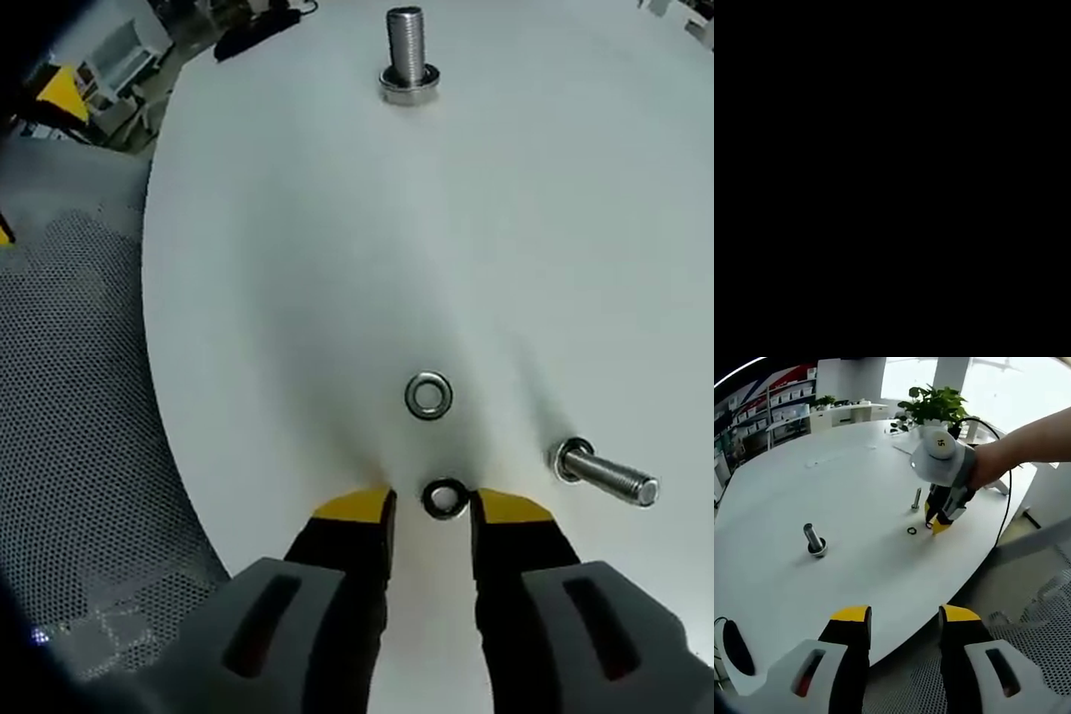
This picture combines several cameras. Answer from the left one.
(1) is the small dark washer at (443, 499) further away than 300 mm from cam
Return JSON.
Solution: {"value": false}
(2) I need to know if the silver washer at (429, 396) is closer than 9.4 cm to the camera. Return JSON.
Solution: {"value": false}
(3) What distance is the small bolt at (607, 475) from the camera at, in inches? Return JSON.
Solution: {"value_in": 2.7}
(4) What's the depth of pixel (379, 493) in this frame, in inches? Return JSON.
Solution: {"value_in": 3.9}
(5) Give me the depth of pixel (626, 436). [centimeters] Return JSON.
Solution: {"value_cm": 10.1}
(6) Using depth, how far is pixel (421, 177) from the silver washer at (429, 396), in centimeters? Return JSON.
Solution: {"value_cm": 10.8}
